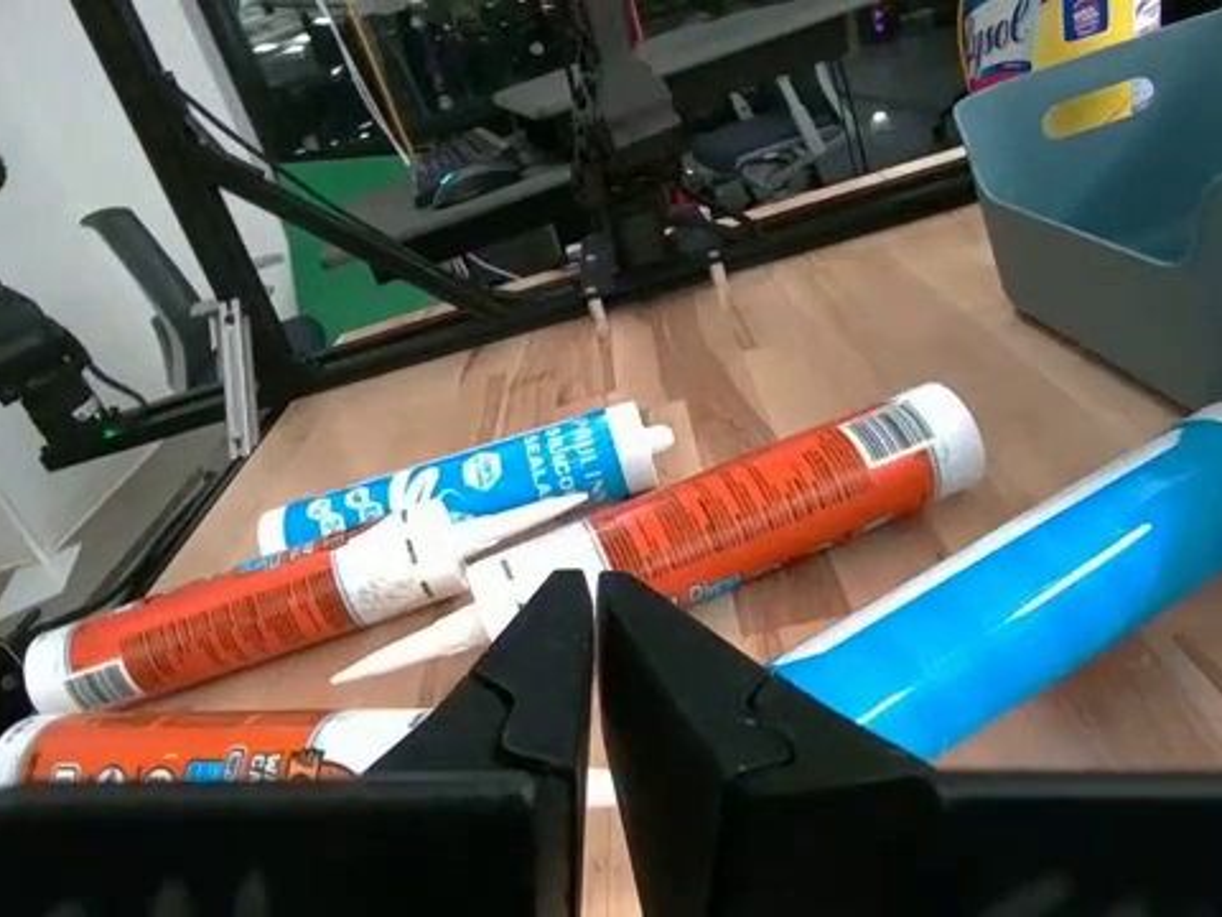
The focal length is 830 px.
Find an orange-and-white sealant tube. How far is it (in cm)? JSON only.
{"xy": [258, 612], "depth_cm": 40.8}
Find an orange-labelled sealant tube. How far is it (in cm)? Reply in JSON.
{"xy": [281, 742], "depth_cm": 29.6}
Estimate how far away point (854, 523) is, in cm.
34.9
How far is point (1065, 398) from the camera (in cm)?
40.8
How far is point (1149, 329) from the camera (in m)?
0.353
